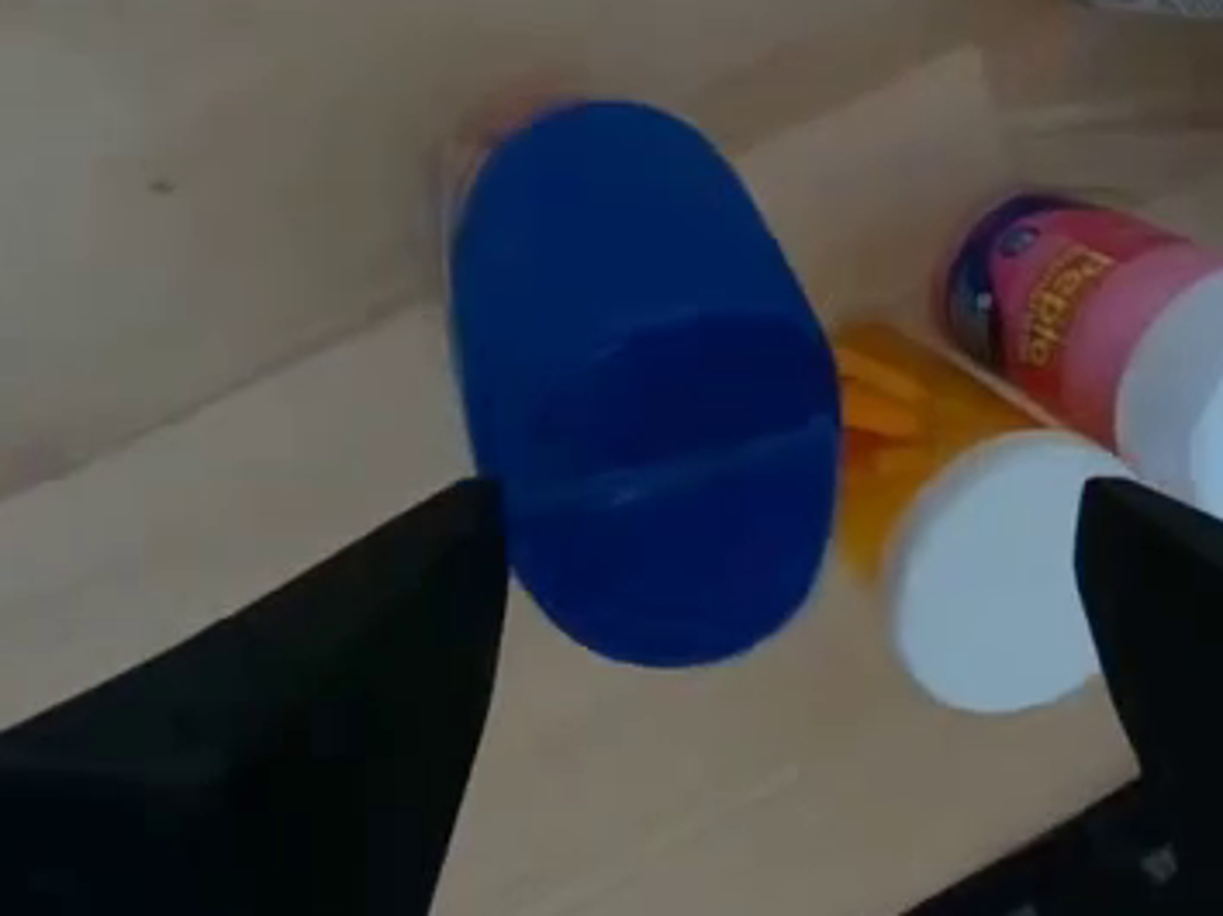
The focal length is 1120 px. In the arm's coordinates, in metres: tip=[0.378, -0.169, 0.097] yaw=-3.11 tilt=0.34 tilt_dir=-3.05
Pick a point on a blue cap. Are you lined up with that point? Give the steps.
Blue cap: pixel (640, 343)
Spot straight below the gripper: (778, 499)
Error right in the image ≈ -0.013 m
Error up in the image ≈ 0.018 m
Image right, in the arm's axes = (cos(yaw), sin(yaw)) = (cos(-3.11), sin(-3.11)) = (-1.000, -0.032)
Image up, in the arm's axes = (-sin(yaw), cos(yaw)) = (0.032, -1.000)
Move = error right × image right + error up × image up = -0.013 × (-1.000, -0.032) + 0.018 × (0.032, -1.000) = (0.014, -0.018) m
New position = tip + move = (0.378, -0.169) + (0.014, -0.018) = (0.392, -0.187) m
Length of the move = √(0.014² + (-0.018)²) = 0.023 m
Lined up (within 0.02 m)? 0.023 ≥ 0.02, so no
